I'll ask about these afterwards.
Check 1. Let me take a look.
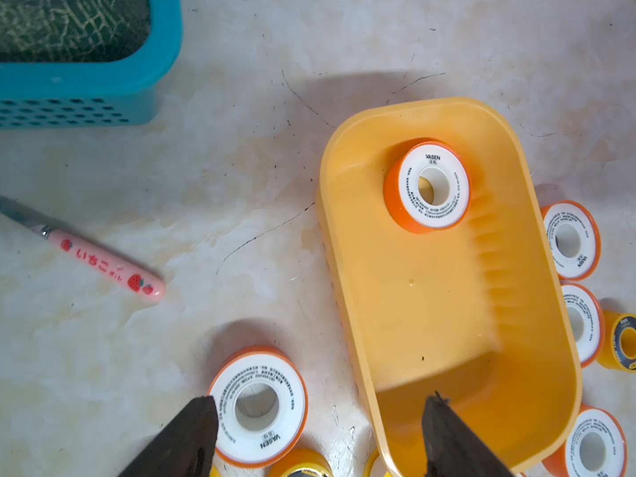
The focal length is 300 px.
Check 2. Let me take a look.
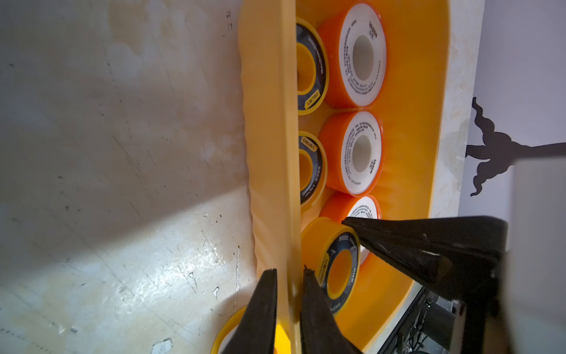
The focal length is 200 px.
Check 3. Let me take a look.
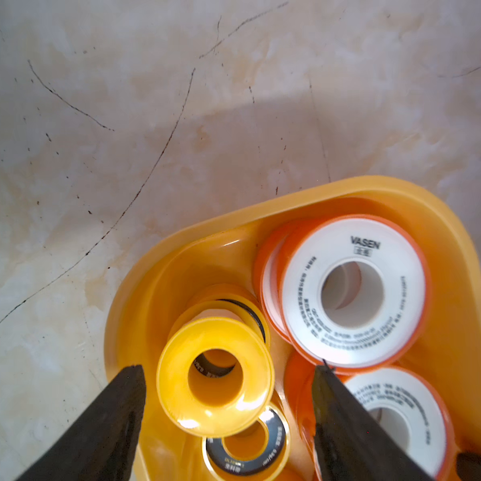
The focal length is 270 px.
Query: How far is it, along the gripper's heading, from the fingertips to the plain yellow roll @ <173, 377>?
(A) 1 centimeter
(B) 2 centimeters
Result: B
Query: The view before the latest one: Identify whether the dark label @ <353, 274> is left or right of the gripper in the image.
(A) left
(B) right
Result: B
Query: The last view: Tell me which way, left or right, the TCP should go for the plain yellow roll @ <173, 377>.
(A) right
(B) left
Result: B
